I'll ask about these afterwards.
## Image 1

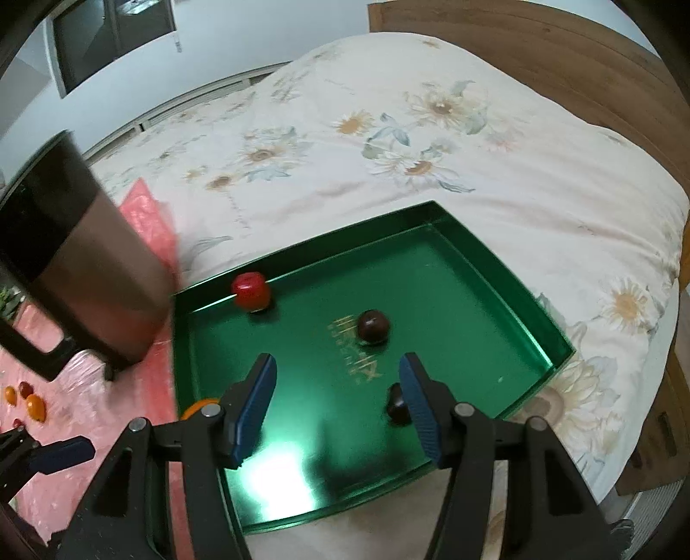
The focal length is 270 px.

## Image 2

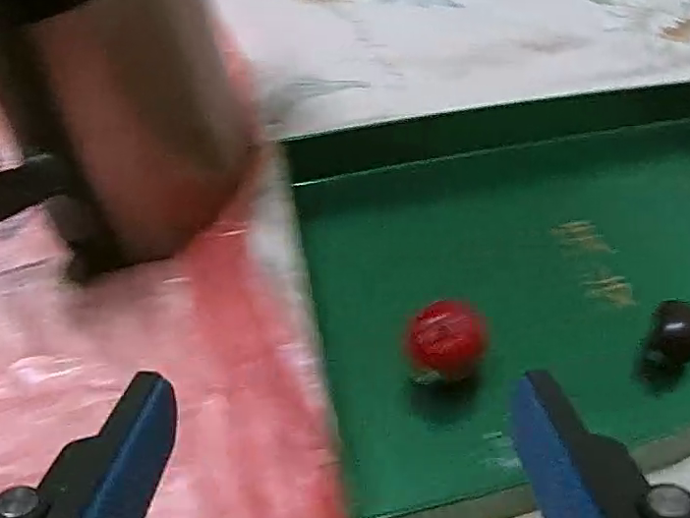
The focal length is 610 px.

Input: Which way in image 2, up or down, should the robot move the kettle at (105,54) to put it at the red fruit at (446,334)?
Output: Down
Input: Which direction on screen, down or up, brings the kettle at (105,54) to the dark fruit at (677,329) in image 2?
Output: Down
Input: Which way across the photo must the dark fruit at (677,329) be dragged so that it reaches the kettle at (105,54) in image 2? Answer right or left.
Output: Left
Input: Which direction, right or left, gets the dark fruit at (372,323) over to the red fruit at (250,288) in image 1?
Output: Left
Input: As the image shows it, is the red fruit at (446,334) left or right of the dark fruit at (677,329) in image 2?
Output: Left
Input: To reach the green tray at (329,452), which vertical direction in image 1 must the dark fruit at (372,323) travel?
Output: Down
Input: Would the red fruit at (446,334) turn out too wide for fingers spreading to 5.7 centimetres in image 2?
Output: No
